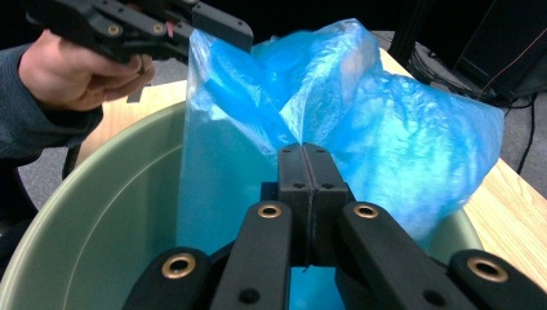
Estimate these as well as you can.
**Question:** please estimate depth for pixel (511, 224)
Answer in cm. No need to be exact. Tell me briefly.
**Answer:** The depth is 35 cm.

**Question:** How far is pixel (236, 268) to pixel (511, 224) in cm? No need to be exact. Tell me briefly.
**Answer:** I get 43 cm.

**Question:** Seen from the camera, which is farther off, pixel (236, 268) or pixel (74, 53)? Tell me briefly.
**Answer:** It's pixel (74, 53).

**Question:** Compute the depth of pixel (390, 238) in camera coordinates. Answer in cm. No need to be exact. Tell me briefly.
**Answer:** Somewhere near 6 cm.

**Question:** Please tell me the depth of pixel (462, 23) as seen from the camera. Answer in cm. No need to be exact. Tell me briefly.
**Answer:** I'd estimate 129 cm.

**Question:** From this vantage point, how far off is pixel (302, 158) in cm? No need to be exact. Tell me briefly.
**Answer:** Maybe 10 cm.

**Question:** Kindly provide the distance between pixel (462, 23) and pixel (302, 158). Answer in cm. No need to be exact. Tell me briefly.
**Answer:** 159 cm or so.

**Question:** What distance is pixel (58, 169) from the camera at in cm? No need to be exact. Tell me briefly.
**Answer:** Somewhere near 111 cm.

